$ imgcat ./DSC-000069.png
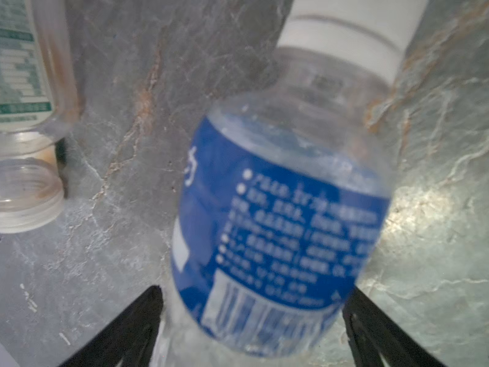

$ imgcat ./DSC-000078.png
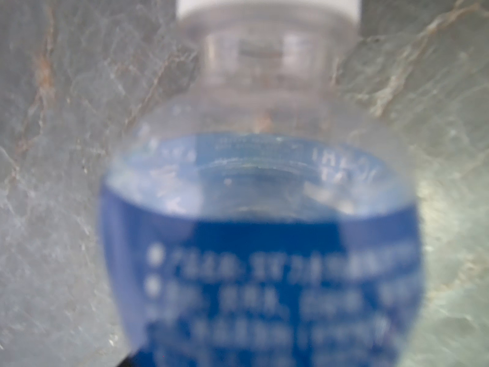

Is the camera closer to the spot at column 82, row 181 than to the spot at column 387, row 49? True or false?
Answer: false
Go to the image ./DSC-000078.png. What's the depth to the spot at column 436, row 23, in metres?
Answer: 0.059
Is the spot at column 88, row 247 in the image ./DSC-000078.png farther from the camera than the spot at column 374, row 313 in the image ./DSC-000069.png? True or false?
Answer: true
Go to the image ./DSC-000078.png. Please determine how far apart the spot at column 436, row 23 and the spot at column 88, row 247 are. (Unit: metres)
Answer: 0.197
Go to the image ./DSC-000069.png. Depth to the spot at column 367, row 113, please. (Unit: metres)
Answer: 0.081
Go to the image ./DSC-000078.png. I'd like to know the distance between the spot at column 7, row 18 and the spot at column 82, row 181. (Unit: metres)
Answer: 0.078
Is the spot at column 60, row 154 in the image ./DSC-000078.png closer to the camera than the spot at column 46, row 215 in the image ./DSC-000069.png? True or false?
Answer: true
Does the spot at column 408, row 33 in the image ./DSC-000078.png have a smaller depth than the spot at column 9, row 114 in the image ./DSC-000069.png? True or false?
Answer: true
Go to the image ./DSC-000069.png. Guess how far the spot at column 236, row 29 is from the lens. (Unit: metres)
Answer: 0.087
